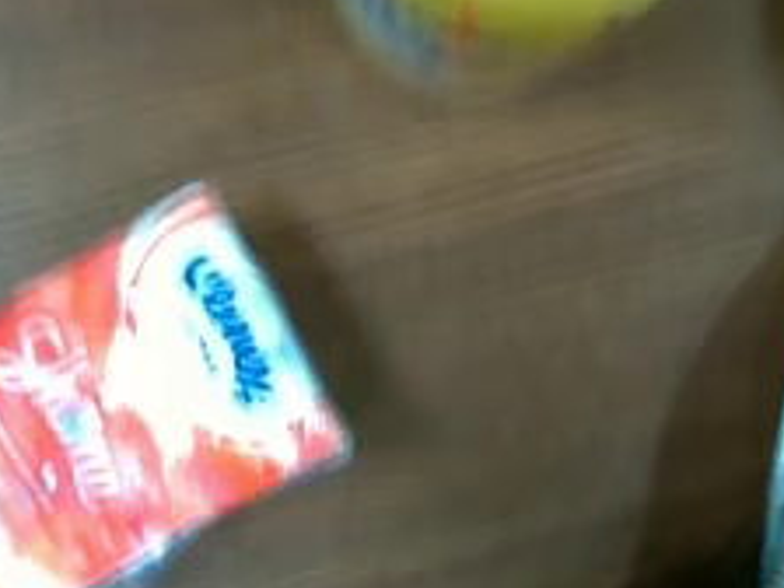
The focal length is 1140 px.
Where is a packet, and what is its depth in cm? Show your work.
Pixel: (117, 411)
Endpoints: (19, 287), (171, 547)
Span in the image = √((171 - 19)² + (547 - 287)²) = 301 px
Actual span ≈ 5.1 cm
Depth = focal length × actual span / span in the image = 1140 × 5.1 / 301 = 19.3 cm
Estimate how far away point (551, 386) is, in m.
0.23
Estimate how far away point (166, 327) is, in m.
0.19
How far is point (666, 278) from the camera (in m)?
0.24
